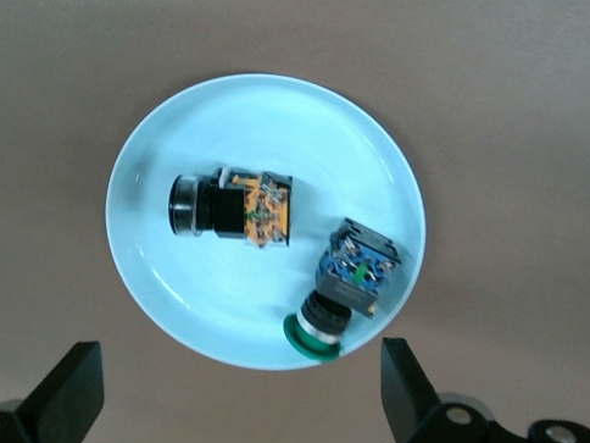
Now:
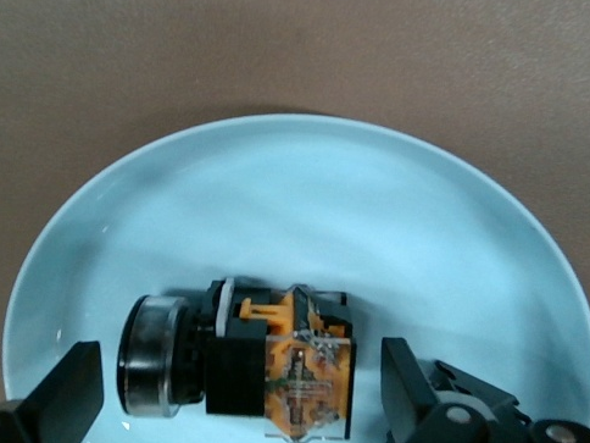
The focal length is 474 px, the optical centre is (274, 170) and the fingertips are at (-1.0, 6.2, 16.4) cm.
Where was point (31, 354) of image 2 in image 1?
[120, 208]
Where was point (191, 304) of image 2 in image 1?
[206, 179]
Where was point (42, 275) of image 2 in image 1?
[126, 166]
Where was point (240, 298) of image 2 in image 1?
[233, 176]
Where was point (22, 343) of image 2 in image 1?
[116, 201]
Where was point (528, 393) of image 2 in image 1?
[394, 235]
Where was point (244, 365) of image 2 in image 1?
[233, 203]
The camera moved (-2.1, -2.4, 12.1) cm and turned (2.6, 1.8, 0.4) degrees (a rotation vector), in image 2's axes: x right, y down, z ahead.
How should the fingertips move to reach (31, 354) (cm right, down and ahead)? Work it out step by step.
In image 1: (120, 208)
Lens distortion: small
With the camera's turn undone = (120, 208) rotated by (-2.6, -1.8, -0.4) degrees = (103, 231)
Parallax in y = 231 − 354 = -123 px
Pixels from centre = 231 − 170 = 61 px
Depth = (focal length × move down − pixels from centre × move ahead) ÷ parallax = (474 × (-2.4) − 61 × 12.1) ÷ (-123) = (-1137.6 − 738.1) ÷ (-123) = -1875.7 ÷ (-123) = 15.2 cm
Right of the camera = (x − centre x) × depth ÷ focal length = (31 − 274) × 15.2 ÷ 474 = -7.8 cm
Down from the camera = (y − centre y) × depth ÷ focal length = (354 − 170) × 15.2 ÷ 474 = 5.9 cm
Offset = (right, down, depth) − fingertips = (-7.8, 5.9, 15.2) − (-1.0, 6.2, 16.4) = (-6.8, -0.3, -1.2) cm
Would closing now pinch that exact spot? no
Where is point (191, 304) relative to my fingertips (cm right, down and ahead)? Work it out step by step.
In image 1: (206, 179)
Lens distortion: small
With the camera's turn undone = (206, 179) rotated by (-2.6, -1.8, -0.4) degrees = (191, 201)
Parallax in y = 201 − 304 = -103 px
Pixels from centre = 201 − 170 = 31 px
Depth = (focal length × move down − pixels from centre × move ahead) ÷ parallax = (474 × (-2.4) − 31 × 12.1) ÷ (-103) = (-1137.6 − 375.1) ÷ (-103) = -1512.7 ÷ (-103) = 14.7 cm
Right of the camera = (x − centre x) × depth ÷ focal length = (191 − 274) × 14.7 ÷ 474 = -2.6 cm
Down from the camera = (y − centre y) × depth ÷ focal length = (304 − 170) × 14.7 ÷ 474 = 4.2 cm
Offset = (right, down, depth) − fingertips = (-2.6, 4.2, 14.7) − (-1.0, 6.2, 16.4) = (-1.6, -2.0, -1.7) cm
Would closing now pinch that exact spot? no
